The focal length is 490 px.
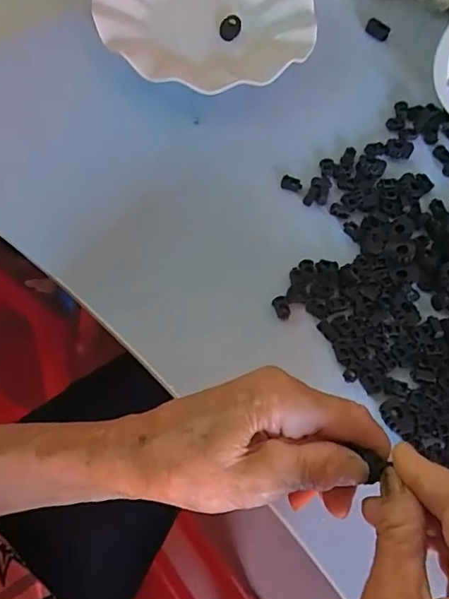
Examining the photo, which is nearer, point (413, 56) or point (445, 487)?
point (445, 487)

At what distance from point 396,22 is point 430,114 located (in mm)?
116

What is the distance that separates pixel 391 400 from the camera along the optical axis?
12.02 inches

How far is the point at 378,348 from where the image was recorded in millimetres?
319

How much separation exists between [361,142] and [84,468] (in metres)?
0.30

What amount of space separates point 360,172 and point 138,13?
0.25m

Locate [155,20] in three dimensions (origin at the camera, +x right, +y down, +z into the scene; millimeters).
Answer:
(-61, -249, 436)

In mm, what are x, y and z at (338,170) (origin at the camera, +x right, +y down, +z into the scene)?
(87, -98, 371)

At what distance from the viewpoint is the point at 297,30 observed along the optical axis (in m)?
0.41

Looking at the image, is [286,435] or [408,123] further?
[408,123]

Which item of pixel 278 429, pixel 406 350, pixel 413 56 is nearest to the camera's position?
pixel 278 429

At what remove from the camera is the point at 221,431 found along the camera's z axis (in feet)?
0.72

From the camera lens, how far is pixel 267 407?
8.76 inches

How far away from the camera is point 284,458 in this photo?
0.722 ft

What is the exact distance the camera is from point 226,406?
0.23 meters

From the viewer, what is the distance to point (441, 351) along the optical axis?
31.7 cm

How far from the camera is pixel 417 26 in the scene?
43.6 centimetres

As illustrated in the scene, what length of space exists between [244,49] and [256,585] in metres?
0.89

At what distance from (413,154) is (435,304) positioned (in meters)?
0.13

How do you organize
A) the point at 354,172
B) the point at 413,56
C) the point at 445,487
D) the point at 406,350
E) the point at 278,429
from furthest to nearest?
1. the point at 413,56
2. the point at 354,172
3. the point at 406,350
4. the point at 278,429
5. the point at 445,487

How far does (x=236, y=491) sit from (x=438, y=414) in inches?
6.08

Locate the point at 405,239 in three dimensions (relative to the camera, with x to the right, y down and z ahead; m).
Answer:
(0.129, -0.043, 0.345)

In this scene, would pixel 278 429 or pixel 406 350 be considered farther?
pixel 406 350
